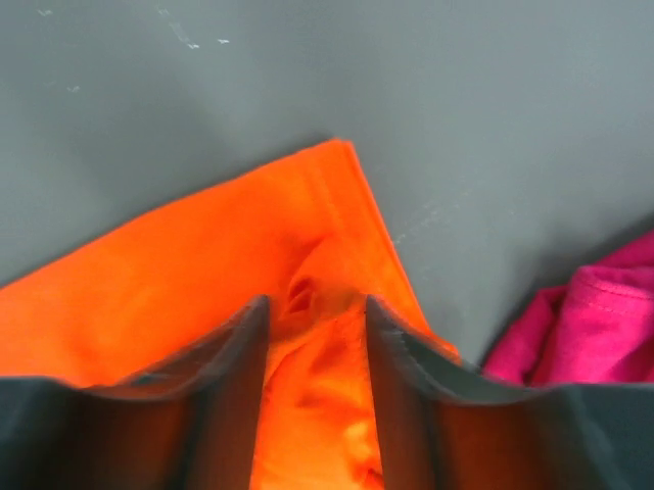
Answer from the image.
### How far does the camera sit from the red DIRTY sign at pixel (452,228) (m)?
I don't see the red DIRTY sign anywhere in the frame.

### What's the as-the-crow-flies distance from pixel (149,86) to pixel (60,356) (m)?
Roughly 0.119 meters in a straight line.

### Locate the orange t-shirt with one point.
(204,276)

